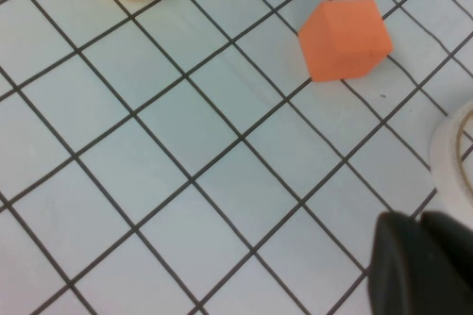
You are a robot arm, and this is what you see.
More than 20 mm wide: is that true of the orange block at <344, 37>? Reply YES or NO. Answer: YES.
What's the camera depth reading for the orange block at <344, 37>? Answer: 329 mm.
